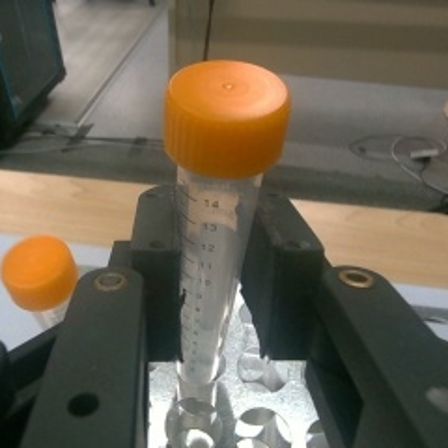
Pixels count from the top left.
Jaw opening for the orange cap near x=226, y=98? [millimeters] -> 18 mm
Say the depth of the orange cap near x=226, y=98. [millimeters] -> 59 mm
